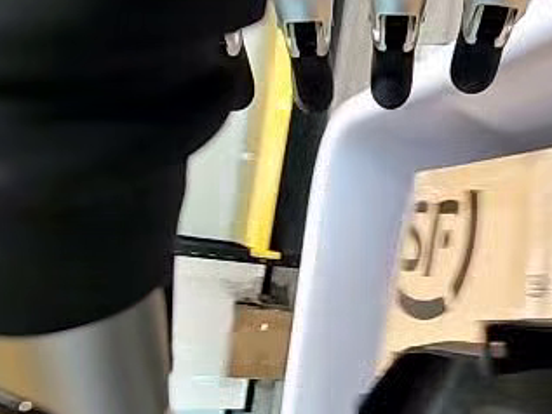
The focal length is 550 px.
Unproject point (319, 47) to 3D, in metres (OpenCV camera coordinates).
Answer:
(0.012, -0.045, 0.154)

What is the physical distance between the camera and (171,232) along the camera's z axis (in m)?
0.068

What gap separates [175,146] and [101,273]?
0.016m

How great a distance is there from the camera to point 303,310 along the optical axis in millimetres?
358

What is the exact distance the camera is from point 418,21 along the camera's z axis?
0.476ft

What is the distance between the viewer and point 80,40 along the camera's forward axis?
0.051m

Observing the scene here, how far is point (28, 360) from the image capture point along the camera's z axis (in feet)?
0.220

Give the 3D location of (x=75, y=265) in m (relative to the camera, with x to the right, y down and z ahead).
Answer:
(-0.021, 0.006, 0.062)

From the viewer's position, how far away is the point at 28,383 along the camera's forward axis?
6.9cm

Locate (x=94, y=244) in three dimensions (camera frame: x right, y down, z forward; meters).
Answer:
(-0.019, 0.004, 0.061)

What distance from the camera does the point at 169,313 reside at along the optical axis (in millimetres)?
76

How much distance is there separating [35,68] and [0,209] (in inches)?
0.55

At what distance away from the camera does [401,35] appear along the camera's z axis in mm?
147

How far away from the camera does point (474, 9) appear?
0.127 m

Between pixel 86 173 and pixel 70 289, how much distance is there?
0.047ft
